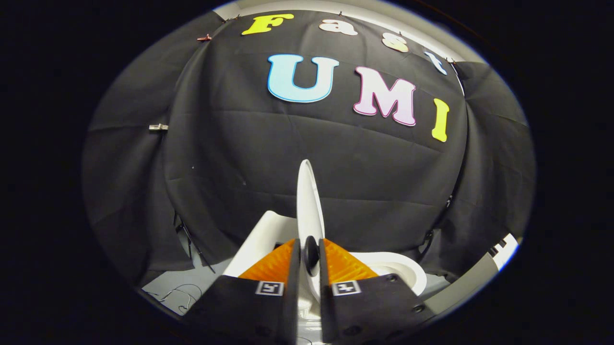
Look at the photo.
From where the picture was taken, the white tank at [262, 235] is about 37.8 cm away.
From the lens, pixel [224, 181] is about 66.3 cm away.
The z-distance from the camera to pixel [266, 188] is 68.8 cm.
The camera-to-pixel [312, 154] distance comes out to 66.6 cm.
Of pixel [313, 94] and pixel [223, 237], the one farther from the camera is pixel [223, 237].
